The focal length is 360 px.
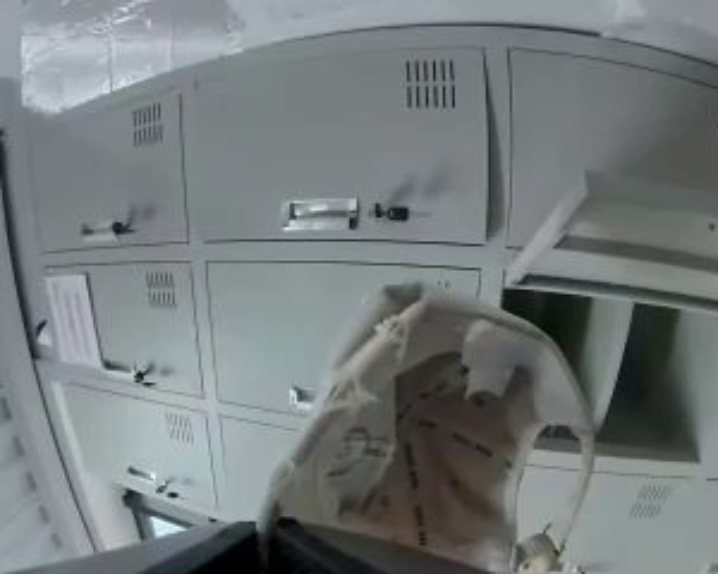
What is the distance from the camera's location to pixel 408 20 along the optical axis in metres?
0.45

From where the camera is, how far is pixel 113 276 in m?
0.59

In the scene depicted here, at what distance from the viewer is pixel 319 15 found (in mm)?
434

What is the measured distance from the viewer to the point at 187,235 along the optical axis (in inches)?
21.72

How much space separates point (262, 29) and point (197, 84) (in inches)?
5.34

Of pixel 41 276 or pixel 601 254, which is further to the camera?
pixel 41 276

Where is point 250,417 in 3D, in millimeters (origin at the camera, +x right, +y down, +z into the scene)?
(-190, 233, 596)

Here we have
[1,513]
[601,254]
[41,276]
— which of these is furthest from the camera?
[1,513]

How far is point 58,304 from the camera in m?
0.62

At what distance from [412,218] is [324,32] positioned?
286 millimetres

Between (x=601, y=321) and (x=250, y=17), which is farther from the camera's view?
(x=601, y=321)

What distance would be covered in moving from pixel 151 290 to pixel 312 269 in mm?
305

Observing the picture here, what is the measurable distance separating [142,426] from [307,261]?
526mm

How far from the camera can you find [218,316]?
1.872ft

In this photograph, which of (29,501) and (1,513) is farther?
(29,501)

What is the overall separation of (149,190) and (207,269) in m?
0.17

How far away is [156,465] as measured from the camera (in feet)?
2.17

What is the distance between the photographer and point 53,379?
1.20m

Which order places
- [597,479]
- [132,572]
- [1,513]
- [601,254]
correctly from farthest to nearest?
[1,513] > [597,479] > [601,254] > [132,572]

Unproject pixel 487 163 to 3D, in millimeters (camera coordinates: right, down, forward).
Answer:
(164, -156, 464)

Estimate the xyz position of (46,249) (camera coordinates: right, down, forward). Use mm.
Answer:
(-663, -107, 605)

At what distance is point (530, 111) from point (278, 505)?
0.53 meters

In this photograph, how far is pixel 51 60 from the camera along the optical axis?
24.00 inches
